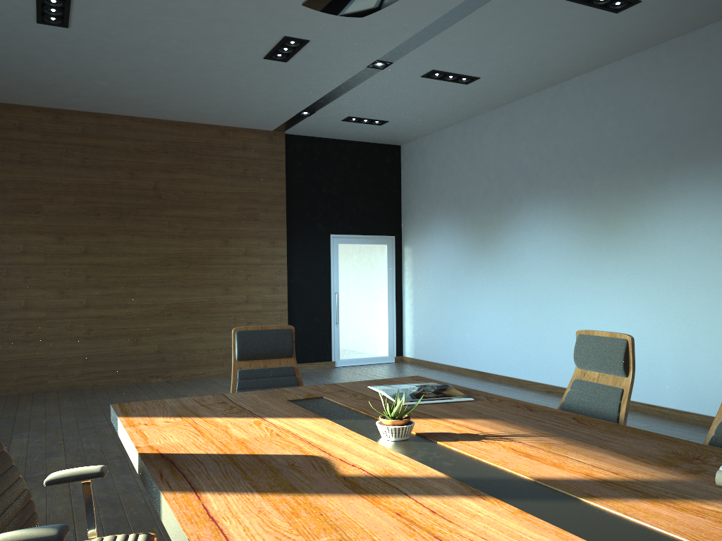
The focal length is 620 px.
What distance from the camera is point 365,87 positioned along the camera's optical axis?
748cm

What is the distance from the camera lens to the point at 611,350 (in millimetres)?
3045

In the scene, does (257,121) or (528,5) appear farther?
(257,121)

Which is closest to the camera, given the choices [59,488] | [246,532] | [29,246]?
[246,532]

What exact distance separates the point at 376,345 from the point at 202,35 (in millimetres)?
6003

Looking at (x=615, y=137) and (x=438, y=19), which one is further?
(x=615, y=137)

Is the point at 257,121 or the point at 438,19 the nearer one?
the point at 438,19

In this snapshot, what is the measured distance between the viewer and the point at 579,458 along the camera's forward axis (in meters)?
2.05

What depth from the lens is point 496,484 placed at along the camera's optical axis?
181 centimetres

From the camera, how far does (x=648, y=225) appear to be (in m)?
6.37

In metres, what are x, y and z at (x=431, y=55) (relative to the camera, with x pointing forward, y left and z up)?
(6.43, -0.73, 2.52)

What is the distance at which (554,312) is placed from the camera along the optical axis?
24.8ft

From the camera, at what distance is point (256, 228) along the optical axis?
9.45 m

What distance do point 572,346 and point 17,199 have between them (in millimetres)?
7150

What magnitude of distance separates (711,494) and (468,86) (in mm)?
6574

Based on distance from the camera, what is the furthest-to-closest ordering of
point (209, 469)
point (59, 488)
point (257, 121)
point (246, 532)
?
point (257, 121) → point (59, 488) → point (209, 469) → point (246, 532)

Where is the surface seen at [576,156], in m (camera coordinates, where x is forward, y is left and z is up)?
(7.20, -2.48, 1.65)

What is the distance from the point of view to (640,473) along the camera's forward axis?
1883 millimetres

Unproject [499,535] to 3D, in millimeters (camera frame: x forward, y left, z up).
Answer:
(1439, -319, -545)

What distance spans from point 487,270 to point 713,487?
7031 mm

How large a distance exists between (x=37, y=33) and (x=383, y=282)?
20.7 ft

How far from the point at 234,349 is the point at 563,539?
2.70 metres

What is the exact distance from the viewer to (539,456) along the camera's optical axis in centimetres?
208
